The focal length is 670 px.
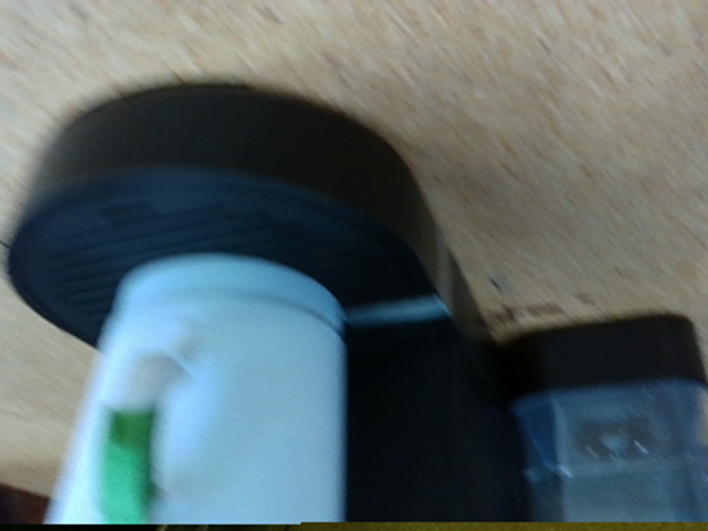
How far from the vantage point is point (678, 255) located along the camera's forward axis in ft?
0.767

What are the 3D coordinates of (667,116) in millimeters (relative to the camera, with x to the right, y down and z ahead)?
(78, -38, 175)

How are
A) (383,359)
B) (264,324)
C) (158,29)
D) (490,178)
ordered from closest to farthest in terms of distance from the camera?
(158,29)
(264,324)
(490,178)
(383,359)

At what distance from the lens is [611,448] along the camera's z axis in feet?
0.861

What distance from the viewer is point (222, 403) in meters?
0.161

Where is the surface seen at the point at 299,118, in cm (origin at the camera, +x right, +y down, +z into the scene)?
(-1.6, -3.5, 16.3)

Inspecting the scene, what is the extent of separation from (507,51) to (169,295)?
104 millimetres

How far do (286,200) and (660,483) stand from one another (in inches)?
7.38

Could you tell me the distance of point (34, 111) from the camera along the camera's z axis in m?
0.175

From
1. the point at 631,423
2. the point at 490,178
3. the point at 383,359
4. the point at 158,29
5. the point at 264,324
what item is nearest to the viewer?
the point at 158,29

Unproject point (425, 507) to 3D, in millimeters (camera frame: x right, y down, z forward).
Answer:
(17, 70, 195)

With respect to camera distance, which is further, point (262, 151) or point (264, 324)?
point (264, 324)

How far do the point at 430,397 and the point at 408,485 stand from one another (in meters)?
0.027

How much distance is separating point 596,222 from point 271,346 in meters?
0.112

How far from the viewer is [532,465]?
0.899ft

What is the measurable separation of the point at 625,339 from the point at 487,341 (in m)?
0.053

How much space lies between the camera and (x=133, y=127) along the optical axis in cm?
15.6

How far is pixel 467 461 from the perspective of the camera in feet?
0.668

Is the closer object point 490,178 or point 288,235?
point 288,235

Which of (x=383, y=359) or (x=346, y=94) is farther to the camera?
(x=383, y=359)

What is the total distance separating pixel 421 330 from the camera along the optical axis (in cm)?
21.5

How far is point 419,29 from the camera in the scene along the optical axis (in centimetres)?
15.2

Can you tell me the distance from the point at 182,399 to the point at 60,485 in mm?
438
